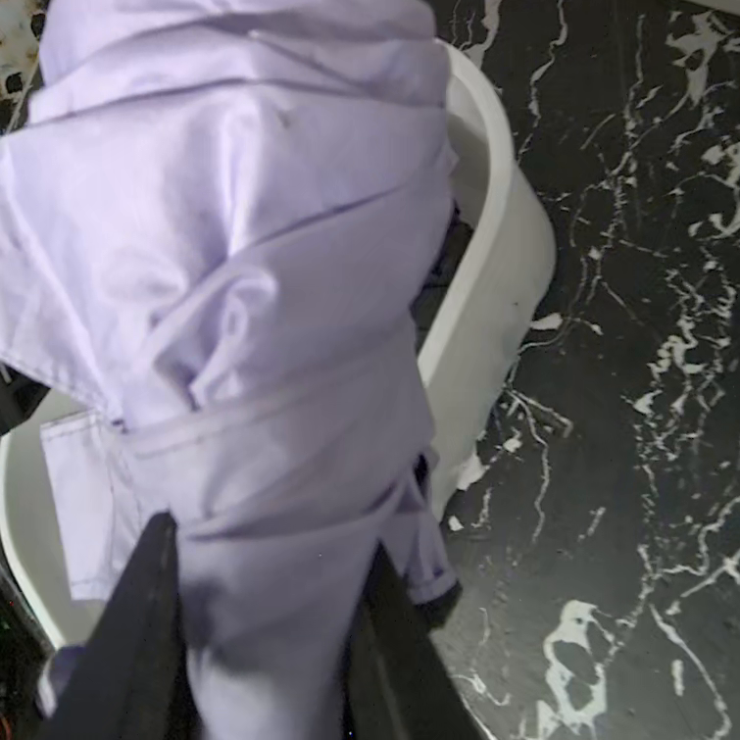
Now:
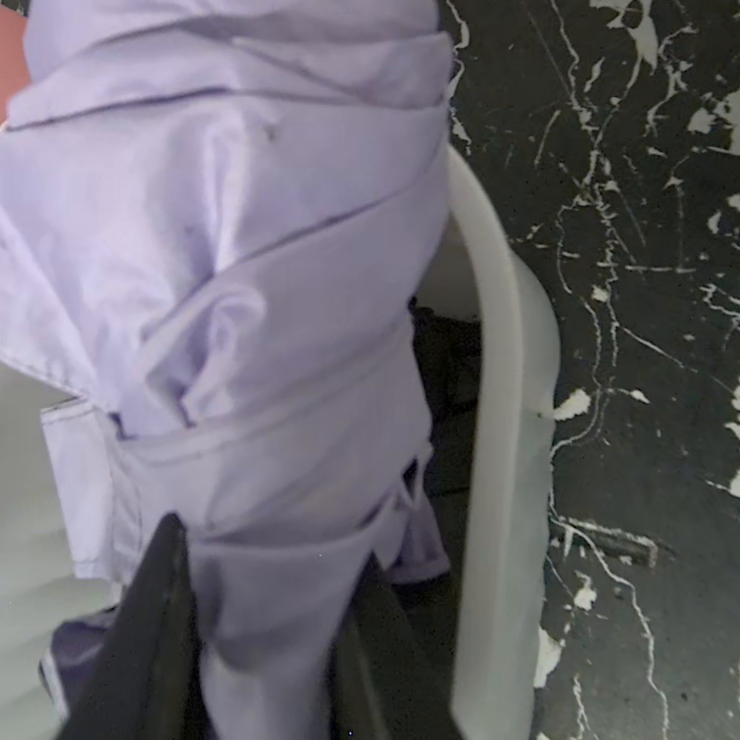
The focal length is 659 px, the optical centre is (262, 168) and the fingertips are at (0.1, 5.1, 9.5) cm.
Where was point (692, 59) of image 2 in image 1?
[725, 107]
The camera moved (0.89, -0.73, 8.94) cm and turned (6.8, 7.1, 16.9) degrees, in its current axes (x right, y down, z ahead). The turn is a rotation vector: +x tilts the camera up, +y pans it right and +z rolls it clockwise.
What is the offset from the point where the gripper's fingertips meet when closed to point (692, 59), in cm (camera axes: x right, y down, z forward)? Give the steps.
Match in image 1: (725, 107)
Lens distortion: small
With the camera's turn undone = (725, 107) rotated by (-6.8, -7.1, -16.9) degrees = (585, 77)
Shift in x = 585 − 692 = -107 px
Pixels from centre = 585 − 262 = 323 px
Depth = (focal length × move right − pixels from centre × move ahead) ÷ shift = (659 × 0.89 − 323 × 8.94) ÷ (-107) = (586.51 − 2887.62) ÷ (-107) = -2301.11 ÷ (-107) = 21.5 cm
Right of the camera ≈ 14.1 cm
Down from the camera ≈ -3.3 cm
Offset = (right, down, depth) − fingertips = (14.1, -3.3, 21.5) − (0.1, 5.1, 9.5) = (14.0, -8.4, 12.0) cm
Would the fingertips close on that exact spot? no
